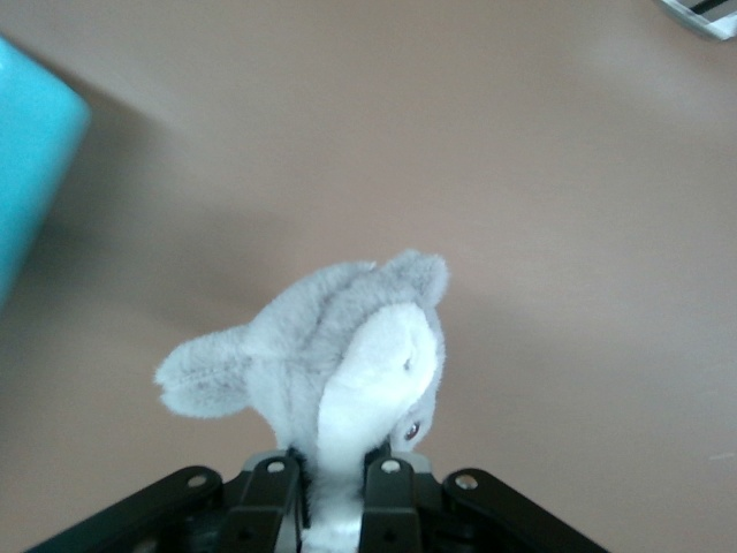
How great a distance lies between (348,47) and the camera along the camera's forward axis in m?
0.32

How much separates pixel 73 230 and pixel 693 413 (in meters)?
0.53

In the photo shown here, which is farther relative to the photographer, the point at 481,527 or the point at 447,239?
the point at 447,239

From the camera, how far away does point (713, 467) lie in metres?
0.41

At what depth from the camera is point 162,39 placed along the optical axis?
301 mm

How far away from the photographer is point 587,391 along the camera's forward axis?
1.259 ft

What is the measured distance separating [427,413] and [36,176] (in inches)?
12.03

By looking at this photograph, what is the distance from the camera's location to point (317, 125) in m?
0.32

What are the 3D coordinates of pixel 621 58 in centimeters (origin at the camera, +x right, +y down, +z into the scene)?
(19.4, -17.4, 34.4)

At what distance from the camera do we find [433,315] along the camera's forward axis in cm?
14.0

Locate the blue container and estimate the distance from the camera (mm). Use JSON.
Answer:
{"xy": [29, 151], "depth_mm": 289}

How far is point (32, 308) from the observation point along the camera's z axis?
1.040 ft

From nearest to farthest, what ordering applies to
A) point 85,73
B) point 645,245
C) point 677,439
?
1. point 85,73
2. point 645,245
3. point 677,439

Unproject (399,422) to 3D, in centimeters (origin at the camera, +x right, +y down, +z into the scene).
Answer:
(0.8, 4.1, 13.0)

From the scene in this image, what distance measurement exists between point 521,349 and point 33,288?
1.221ft

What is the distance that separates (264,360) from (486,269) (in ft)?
0.84

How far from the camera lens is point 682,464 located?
407 mm

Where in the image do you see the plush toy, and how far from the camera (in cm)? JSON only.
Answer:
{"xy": [335, 347], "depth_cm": 12.7}
